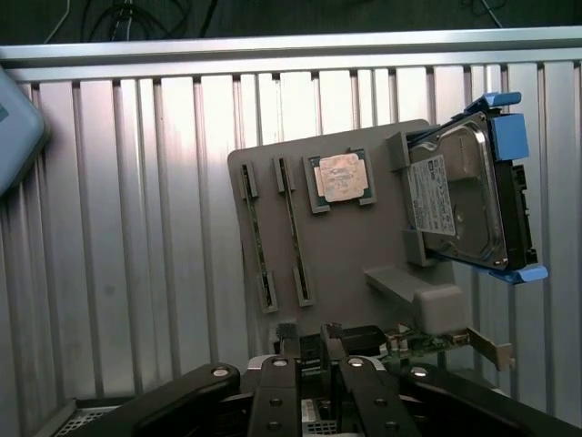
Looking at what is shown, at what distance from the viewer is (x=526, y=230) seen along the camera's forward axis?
0.22m

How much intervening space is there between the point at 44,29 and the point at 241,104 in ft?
3.97

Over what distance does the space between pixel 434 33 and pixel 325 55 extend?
0.12 metres

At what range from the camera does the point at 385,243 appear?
362 mm

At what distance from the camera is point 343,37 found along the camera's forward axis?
0.36 metres

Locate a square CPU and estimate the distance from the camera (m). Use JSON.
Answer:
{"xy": [341, 177], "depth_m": 0.345}

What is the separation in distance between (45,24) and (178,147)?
1.20m

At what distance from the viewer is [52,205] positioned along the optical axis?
0.35 metres

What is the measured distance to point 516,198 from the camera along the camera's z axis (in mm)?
216

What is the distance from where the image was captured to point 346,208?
1.177 feet

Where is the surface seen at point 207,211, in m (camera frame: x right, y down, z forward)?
(-0.083, -0.011, 0.363)

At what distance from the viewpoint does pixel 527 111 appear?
0.38m

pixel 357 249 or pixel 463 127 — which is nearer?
pixel 463 127

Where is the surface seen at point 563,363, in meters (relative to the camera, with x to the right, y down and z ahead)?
(0.298, 0.153, 0.386)

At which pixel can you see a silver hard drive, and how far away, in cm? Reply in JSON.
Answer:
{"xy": [460, 196], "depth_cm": 25.2}

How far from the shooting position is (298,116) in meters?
0.36

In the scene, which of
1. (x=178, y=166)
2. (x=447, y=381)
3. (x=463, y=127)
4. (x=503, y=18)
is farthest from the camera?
(x=503, y=18)

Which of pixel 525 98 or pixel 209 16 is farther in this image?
pixel 209 16

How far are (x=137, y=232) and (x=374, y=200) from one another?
0.781ft
